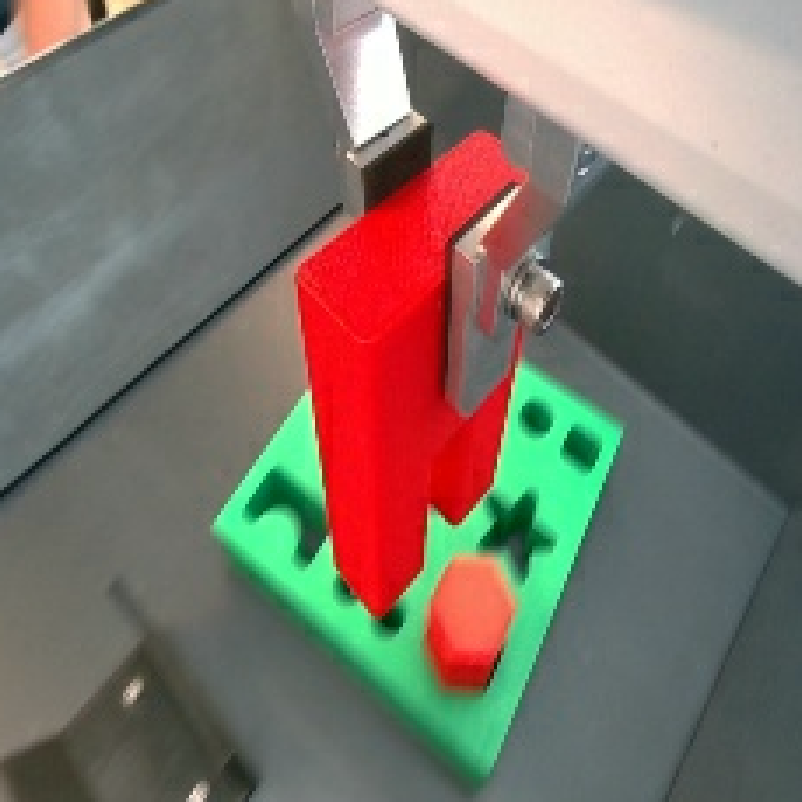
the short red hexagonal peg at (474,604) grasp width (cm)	4.7
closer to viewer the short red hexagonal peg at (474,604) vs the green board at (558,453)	short red hexagonal peg
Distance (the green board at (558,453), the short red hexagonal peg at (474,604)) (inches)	5.8
